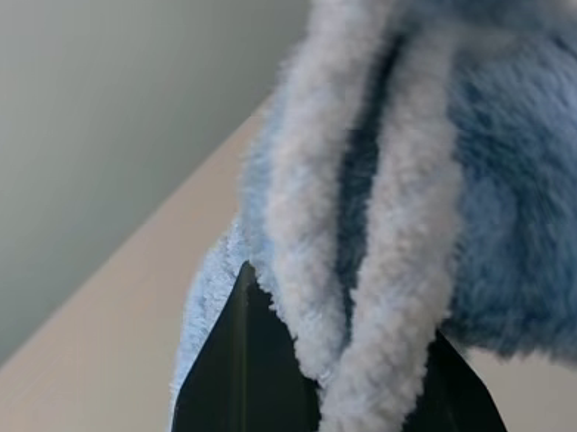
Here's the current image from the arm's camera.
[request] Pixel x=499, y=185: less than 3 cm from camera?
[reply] no
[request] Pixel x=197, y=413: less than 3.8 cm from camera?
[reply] no
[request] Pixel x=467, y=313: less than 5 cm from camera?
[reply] no
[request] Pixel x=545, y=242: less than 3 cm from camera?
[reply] no
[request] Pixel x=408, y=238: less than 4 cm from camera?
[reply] no
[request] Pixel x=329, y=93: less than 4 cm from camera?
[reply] no
